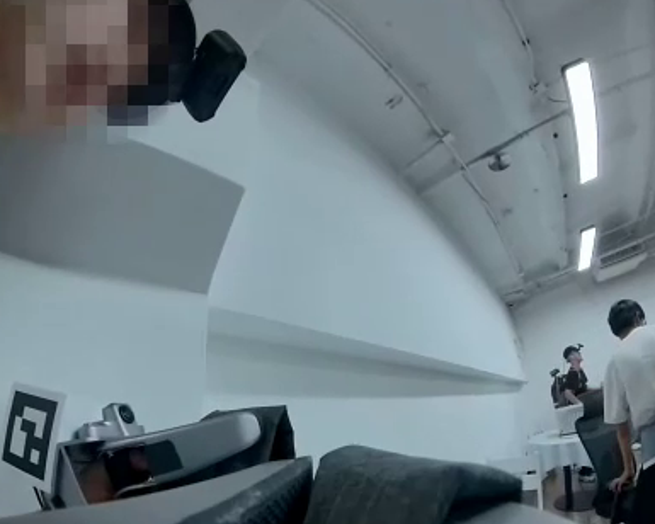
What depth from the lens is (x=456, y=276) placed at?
211.5 cm

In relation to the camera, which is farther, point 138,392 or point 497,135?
point 497,135

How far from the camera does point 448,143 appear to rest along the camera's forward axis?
1.961 metres

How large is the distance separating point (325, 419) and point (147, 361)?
57.1 cm

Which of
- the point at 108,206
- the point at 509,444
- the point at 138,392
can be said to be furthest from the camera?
the point at 509,444

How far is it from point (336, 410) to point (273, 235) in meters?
0.581

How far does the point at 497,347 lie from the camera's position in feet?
7.902

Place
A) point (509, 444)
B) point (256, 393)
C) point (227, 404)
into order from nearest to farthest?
1. point (227, 404)
2. point (256, 393)
3. point (509, 444)

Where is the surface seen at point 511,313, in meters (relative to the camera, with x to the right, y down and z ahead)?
(3.963, 0.916, 4.823)

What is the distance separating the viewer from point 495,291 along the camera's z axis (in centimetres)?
403.7

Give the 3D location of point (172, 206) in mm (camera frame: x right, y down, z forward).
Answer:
(-257, -104, 404)

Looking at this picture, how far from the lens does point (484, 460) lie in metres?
1.456

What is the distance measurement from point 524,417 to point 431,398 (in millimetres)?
4475

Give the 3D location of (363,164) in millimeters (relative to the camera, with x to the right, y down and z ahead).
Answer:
(225, -627, 1659)

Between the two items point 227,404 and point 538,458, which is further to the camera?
point 538,458

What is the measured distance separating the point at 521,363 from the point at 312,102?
5.174 meters

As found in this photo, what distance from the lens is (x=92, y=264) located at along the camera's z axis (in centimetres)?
32.8

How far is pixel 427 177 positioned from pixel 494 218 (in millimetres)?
1040

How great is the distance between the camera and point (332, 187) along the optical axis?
113.8cm

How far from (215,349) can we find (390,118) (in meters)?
2.032

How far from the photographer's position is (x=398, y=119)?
1934 mm

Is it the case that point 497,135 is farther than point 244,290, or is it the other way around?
point 497,135

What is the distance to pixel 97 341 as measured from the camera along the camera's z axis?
0.288m
